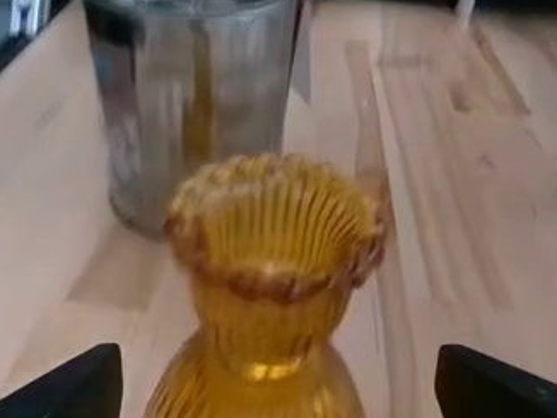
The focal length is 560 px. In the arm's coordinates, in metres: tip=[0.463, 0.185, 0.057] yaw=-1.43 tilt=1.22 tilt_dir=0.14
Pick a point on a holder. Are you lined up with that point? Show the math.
Holder: at (262, 391)
Where the gripper would land, going straight down: (291, 363)
Error right in the picture ≈ -0.006 m
Error up in the picture ≈ 0.000 m
Picture right, in the arm's axes = (cos(yaw), sin(yaw)) = (cos(-1.43), sin(-1.43)) = (0.140, -0.990)
Picture up, in the arm's axes = (-sin(yaw), cos(yaw)) = (0.990, 0.140)
Move = error right × picture right + error up × picture up = -0.006 × (0.140, -0.990) + 0.000 × (0.990, 0.140) = (-0.001, 0.006) m
Target = tip + move = (0.463, 0.185) + (-0.001, 0.006) = (0.462, 0.191) m
Length of the move = √((-0.001)² + 0.006²) = 0.006 m
Lined up (within 0.02 m)? 0.006 < 0.02, so yes
